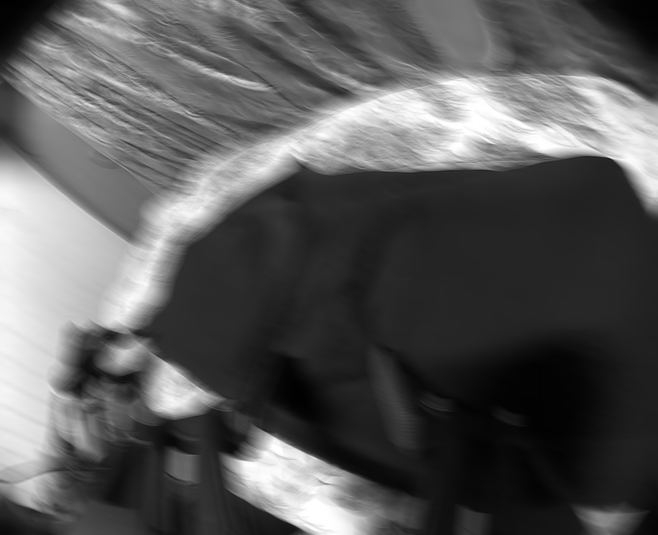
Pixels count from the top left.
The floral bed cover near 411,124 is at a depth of 25.5 centimetres.
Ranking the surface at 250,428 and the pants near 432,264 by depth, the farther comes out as the pants near 432,264.
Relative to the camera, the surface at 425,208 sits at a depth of 14.4 centimetres.
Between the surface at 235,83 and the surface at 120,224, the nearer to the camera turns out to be the surface at 235,83.
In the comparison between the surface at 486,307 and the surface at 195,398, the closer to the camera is the surface at 486,307.
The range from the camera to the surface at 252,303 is 20.7 centimetres.
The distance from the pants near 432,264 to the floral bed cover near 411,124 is 23.0 centimetres.
